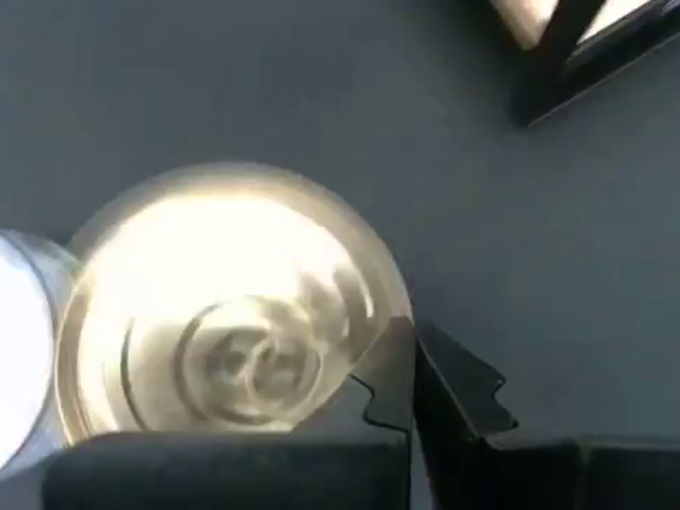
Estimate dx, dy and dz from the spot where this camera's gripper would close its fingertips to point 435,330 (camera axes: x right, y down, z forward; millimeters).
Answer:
(1, -3, -12)

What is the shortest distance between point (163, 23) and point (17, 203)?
0.089 meters

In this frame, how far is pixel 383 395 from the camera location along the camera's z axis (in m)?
0.067

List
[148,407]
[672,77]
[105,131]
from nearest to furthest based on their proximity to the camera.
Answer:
[148,407] → [672,77] → [105,131]

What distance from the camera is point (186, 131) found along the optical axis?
0.177 m

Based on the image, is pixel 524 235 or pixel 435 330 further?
pixel 524 235

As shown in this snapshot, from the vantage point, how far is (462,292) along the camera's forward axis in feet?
0.500

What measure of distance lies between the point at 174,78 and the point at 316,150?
6.3cm

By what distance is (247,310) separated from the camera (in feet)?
0.433

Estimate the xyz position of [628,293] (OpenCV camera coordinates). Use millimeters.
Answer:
(94, 13, 143)

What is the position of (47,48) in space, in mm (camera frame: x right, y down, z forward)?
(-115, -82, 190)

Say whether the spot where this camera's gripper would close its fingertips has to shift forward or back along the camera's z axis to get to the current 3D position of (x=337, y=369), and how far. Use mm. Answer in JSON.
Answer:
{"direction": "forward", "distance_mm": 21}

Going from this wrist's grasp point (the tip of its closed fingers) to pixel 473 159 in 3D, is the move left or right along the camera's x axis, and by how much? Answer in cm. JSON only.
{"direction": "right", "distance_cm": 2.8}

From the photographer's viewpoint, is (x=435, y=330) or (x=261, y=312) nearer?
(x=435, y=330)

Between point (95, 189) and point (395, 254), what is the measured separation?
0.381 ft

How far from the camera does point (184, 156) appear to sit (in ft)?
0.576

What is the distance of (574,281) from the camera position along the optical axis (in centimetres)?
14.6

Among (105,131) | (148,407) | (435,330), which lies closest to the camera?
(435,330)

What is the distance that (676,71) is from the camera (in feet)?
0.483

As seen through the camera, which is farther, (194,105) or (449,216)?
(194,105)

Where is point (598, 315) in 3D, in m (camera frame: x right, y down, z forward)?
(0.085, 0.020, 0.144)

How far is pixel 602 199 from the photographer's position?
0.484 feet

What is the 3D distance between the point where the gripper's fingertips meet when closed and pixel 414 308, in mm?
47

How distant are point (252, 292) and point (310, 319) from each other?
0.018 metres

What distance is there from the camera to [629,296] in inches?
5.61

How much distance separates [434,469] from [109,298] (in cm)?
9.9

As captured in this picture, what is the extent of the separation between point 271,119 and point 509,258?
0.323 feet
